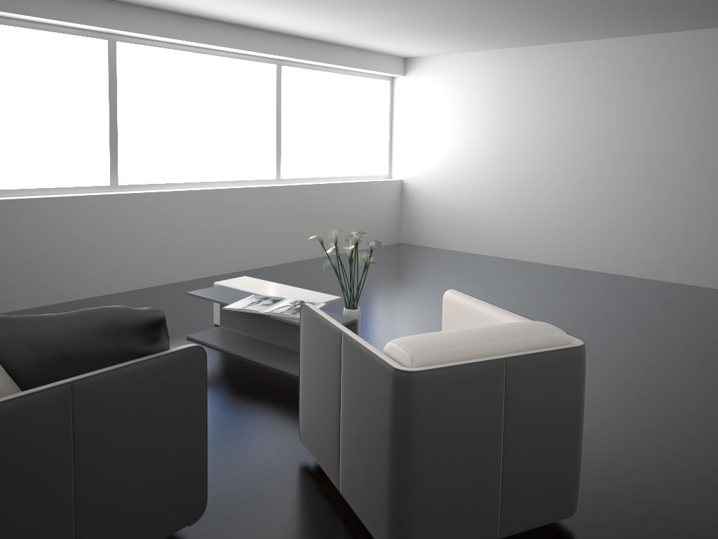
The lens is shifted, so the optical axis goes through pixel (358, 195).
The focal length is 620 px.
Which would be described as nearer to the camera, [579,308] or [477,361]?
[477,361]

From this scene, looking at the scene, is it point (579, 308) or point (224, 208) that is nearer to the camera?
point (579, 308)

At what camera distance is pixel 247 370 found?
11.9 ft

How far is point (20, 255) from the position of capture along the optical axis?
4786mm

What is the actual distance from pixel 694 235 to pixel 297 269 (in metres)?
4.00

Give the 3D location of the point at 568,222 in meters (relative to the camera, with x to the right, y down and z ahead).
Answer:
(2.35, 0.30, 6.92)

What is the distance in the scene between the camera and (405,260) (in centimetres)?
722

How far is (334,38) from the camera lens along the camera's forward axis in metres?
6.88

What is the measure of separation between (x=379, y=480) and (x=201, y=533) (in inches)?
26.4

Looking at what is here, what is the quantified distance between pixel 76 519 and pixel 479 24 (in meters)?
5.29

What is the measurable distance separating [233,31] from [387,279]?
290 centimetres

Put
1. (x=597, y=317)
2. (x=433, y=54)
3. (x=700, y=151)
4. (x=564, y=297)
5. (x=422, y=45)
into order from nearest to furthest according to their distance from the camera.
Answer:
(x=597, y=317), (x=564, y=297), (x=700, y=151), (x=422, y=45), (x=433, y=54)

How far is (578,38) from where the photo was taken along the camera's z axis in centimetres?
660

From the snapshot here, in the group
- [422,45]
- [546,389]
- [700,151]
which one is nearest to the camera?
[546,389]

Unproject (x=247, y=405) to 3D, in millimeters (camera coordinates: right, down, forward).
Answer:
(-565, 1066, 3137)

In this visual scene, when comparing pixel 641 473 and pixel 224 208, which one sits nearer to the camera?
pixel 641 473

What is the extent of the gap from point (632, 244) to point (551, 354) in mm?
4963

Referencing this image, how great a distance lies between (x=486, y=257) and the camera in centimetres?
750

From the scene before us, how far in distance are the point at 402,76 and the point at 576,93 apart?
7.92ft

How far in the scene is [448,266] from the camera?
6.88 metres

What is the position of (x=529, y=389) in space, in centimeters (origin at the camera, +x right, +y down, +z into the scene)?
(55, 63, 201)

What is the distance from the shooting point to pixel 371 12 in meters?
5.47

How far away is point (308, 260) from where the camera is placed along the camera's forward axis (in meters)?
7.11
